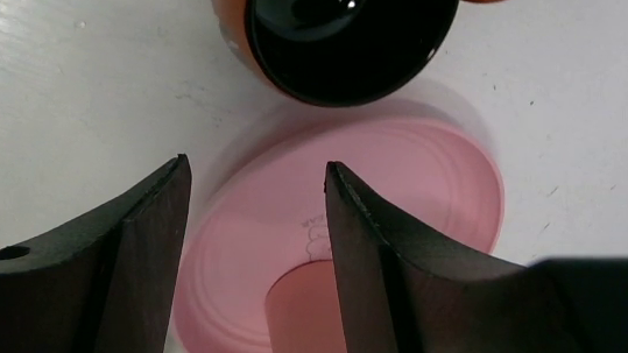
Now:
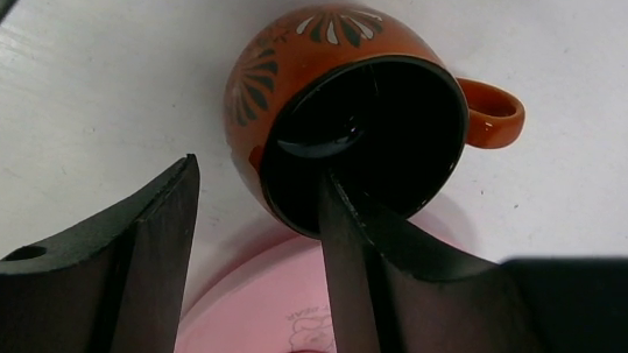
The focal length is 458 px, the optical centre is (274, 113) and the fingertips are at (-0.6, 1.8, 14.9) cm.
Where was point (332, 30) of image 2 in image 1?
out of view
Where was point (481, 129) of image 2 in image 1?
out of view
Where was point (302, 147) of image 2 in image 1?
[295, 30]
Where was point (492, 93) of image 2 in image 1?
out of view
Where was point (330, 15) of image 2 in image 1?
out of view
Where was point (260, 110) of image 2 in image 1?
out of view
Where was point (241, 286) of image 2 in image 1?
[247, 185]
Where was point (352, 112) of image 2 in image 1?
out of view
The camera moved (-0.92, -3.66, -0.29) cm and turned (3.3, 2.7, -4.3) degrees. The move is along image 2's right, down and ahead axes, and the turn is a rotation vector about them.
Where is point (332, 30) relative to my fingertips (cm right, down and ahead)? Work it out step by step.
In image 1: out of view, so can't triangulate
Depth by eye ≈ 13.9 cm
Right of the camera = (x - centre x) × depth / focal length = (332 - 274) × 13.9 / 458 = 1.8 cm
Down from the camera = (y - centre y) × depth / focal length = (30 - 113) × 13.9 / 458 = -2.5 cm
From the fingertips = (right, down, depth) - fingertips = (1.8, -2.5, 13.9) - (-0.6, 1.8, 14.9) = (2.4, -4.3, -1.0) cm
Between the fingers? no
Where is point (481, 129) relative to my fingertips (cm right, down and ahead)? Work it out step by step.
In image 1: out of view, so can't triangulate
Depth by eye ≈ 16.2 cm
Right of the camera = (x - centre x) × depth / focal length = (481 - 274) × 16.2 / 458 = 7.3 cm
Down from the camera = (y - centre y) × depth / focal length = (129 - 113) × 16.2 / 458 = 0.6 cm
From the fingertips = (right, down, depth) - fingertips = (7.3, 0.6, 16.2) - (-0.6, 1.8, 14.9) = (7.9, -1.2, 1.3) cm
Between the fingers? no
